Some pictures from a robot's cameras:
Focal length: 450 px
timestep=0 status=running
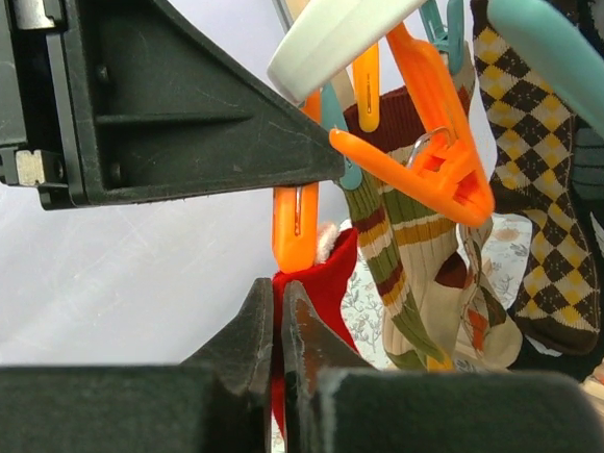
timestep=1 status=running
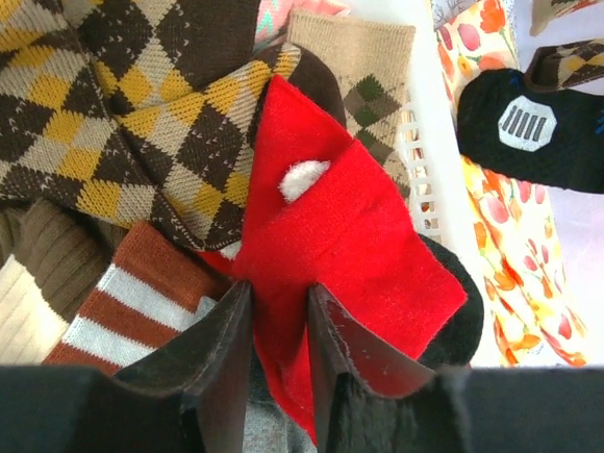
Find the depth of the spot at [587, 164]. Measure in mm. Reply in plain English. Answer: The spot at [587, 164] sits about 377 mm away.
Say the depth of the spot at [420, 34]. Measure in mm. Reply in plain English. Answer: The depth is 226 mm.
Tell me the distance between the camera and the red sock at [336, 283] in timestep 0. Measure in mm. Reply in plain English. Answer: The camera is 173 mm from the red sock at [336, 283] in timestep 0.
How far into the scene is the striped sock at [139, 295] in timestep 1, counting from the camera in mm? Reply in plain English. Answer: 155 mm, roughly.
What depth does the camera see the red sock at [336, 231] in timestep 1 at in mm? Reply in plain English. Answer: I'd say 151 mm.
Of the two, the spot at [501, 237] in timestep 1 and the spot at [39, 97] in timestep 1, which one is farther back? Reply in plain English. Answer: The more distant is the spot at [501, 237] in timestep 1.
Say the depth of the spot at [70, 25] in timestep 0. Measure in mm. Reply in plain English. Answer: The spot at [70, 25] in timestep 0 sits about 125 mm away.
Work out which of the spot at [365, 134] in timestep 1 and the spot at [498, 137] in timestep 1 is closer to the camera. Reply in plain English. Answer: Going with the spot at [365, 134] in timestep 1.
